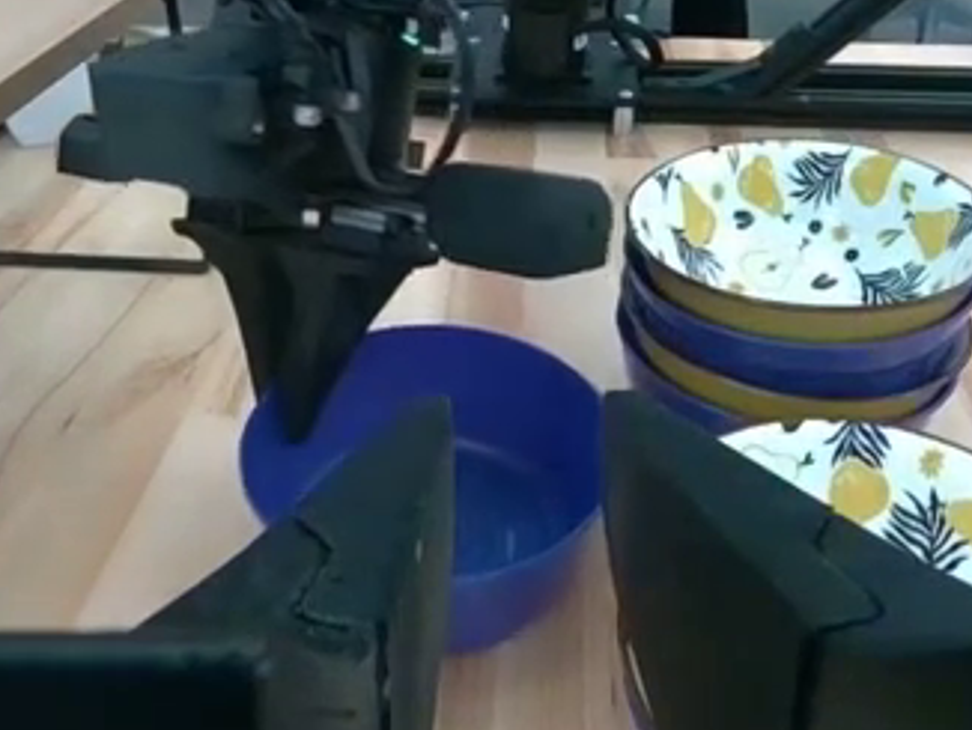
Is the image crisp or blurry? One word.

Blurry

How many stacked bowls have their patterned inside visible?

One bowl in the stack shows its patterned inside.

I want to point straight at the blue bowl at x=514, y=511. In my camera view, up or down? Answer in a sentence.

Camera frame says down.

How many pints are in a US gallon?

Eight pints

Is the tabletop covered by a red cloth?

No, the tabletop is bare wood.

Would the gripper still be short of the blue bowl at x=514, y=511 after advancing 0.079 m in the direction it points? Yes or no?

yes

